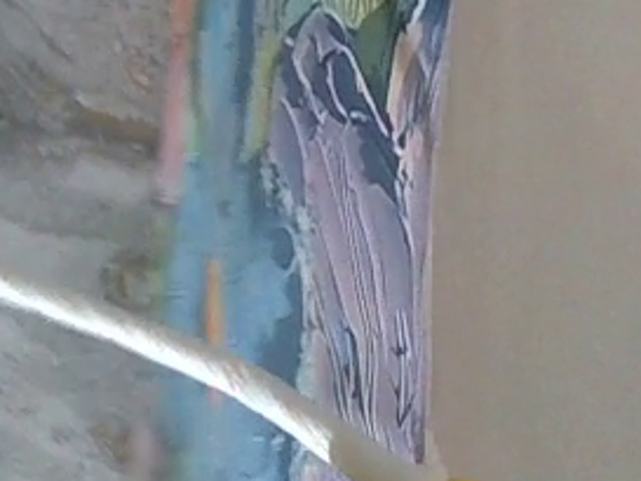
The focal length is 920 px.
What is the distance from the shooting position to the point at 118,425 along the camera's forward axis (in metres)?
0.350

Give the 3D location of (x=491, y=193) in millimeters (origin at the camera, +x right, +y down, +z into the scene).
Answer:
(70, -19, 374)

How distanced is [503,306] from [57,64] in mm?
197

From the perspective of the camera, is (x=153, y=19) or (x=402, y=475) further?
(x=153, y=19)

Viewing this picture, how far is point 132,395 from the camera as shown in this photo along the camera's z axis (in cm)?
35.1

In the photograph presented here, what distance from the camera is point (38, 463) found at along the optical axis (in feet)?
1.133

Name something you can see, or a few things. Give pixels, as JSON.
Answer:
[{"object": "patterned paper bag", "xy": [346, 188]}]

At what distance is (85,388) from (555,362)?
184 millimetres

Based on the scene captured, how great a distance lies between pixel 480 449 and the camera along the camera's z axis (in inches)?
14.60

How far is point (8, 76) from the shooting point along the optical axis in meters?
0.345

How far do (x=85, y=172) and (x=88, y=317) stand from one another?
5.3cm

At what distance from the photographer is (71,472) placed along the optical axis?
347 millimetres

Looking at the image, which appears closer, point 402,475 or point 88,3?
point 402,475

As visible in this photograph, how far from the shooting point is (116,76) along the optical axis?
13.81 inches

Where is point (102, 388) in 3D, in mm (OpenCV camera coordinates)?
(-79, 54, 349)

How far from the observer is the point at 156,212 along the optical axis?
1.157 feet

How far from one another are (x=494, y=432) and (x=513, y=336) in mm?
39
